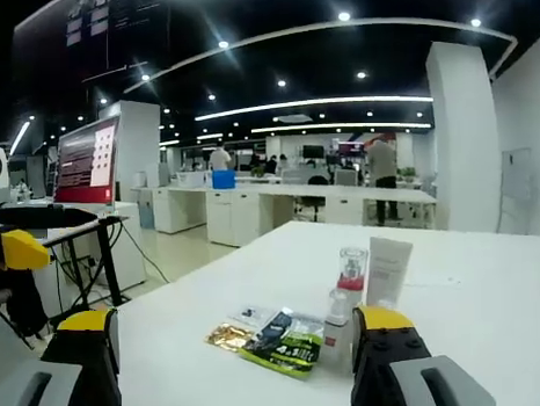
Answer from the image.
The range from the camera to the red collar near column 350, row 283 is 1.0 ft.
Checking the gold sachet near column 231, row 336 against the white tube near column 389, row 268, the one with less depth is the white tube.
Taking depth into account, the gold sachet near column 231, row 336 and the white tube near column 389, row 268 are 0.9 ft apart.
The distance separating point column 187, row 106 and the red collar near column 350, row 283 is roughly 19.0 ft.
The photo places the monitor near column 88, row 162 at a depth of 1.6 ft.
Between point column 359, row 60 and point column 187, row 106, the one that lies farther from the camera is point column 187, row 106.
Seen from the camera, point column 261, row 12 lies at a depth of 7.2 ft.
When point column 257, row 27 and point column 343, row 64 are compared by distance to the camera, the closer is point column 257, row 27.
